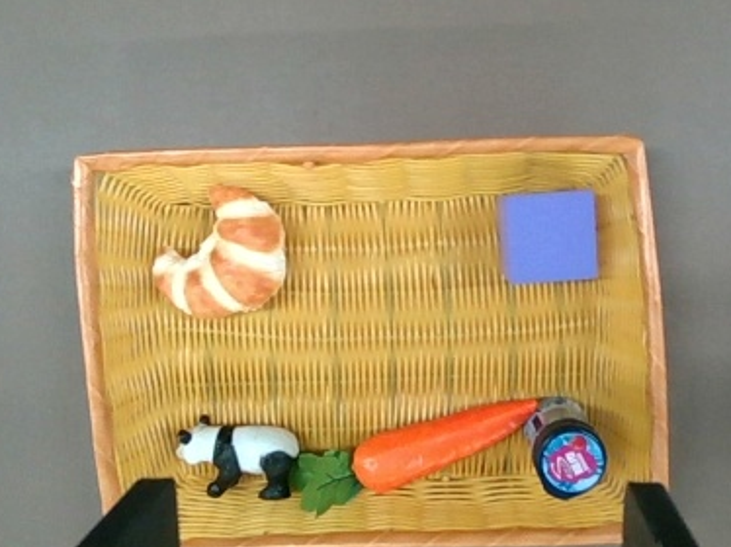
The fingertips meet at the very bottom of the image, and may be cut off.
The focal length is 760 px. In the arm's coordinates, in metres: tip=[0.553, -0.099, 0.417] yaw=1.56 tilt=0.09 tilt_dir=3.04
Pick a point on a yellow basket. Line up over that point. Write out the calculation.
Yellow basket: at (395, 325)
Spot straight below the gripper: (431, 325)
Offset right in the image: about -0.027 m
Offset up in the image: about 0.001 m
Image right, in the arm's axes = (cos(yaw), sin(yaw)) = (cos(1.56), sin(1.56)) = (0.011, 1.000)
Image up, in the arm's axes = (-sin(yaw), cos(yaw)) = (-1.000, 0.011)
Move = offset right * image right + offset up * image up = -0.027 * (0.011, 1.000) + 0.001 * (-1.000, 0.011) = (-0.001, -0.027) m
Target = tip + move = (0.553, -0.099) + (-0.001, -0.027) = (0.552, -0.126) m
Distance to move = sqrt((-0.001)^2 + (-0.027)^2) = 0.027 m
Lined up to begin with (within 0.02 m)? 0.027 >= 0.02, so no
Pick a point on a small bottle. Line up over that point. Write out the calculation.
Small bottle: at (569, 456)
Spot straight below the gripper: (431, 325)
Offset right in the image: about 0.091 m
Offset up in the image: about -0.079 m
Image right, in the arm's axes = (cos(yaw), sin(yaw)) = (cos(1.56), sin(1.56)) = (0.011, 1.000)
Image up, in the arm's axes = (-sin(yaw), cos(yaw)) = (-1.000, 0.011)
Move = offset right * image right + offset up * image up = 0.091 * (0.011, 1.000) + (-0.079) * (-1.000, 0.011) = (0.080, 0.090) m
Target = tip + move = (0.553, -0.099) + (0.080, 0.090) = (0.633, -0.009) m
Distance to move = sqrt(0.080^2 + 0.090^2) = 0.120 m
Lined up to begin with (within 0.02 m)? 0.120 >= 0.02, so no
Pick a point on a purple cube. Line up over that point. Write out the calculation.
Purple cube: at (548, 231)
Spot straight below the gripper: (431, 325)
Offset right in the image: about 0.081 m
Offset up in the image: about 0.069 m
Image right, in the arm's axes = (cos(yaw), sin(yaw)) = (cos(1.56), sin(1.56)) = (0.011, 1.000)
Image up, in the arm's axes = (-sin(yaw), cos(yaw)) = (-1.000, 0.011)
Move = offset right * image right + offset up * image up = 0.081 * (0.011, 1.000) + 0.069 * (-1.000, 0.011) = (-0.068, 0.082) m
Target = tip + move = (0.553, -0.099) + (-0.068, 0.082) = (0.485, -0.017) m
Distance to move = sqrt((-0.068)^2 + 0.082^2) = 0.107 m
Lined up to begin with (within 0.02 m)? 0.107 >= 0.02, so no
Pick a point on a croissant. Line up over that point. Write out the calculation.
Croissant: at (235, 272)
Spot straight below the gripper: (431, 325)
Offset right in the image: about -0.134 m
Offset up in the image: about 0.044 m
Image right, in the arm's axes = (cos(yaw), sin(yaw)) = (cos(1.56), sin(1.56)) = (0.011, 1.000)
Image up, in the arm's axes = (-sin(yaw), cos(yaw)) = (-1.000, 0.011)
Move = offset right * image right + offset up * image up = -0.134 * (0.011, 1.000) + 0.044 * (-1.000, 0.011) = (-0.045, -0.134) m
Target = tip + move = (0.553, -0.099) + (-0.045, -0.134) = (0.508, -0.233) m
Distance to move = sqrt((-0.045)^2 + (-0.134)^2) = 0.141 m
Lined up to begin with (within 0.02 m)? 0.141 >= 0.02, so no
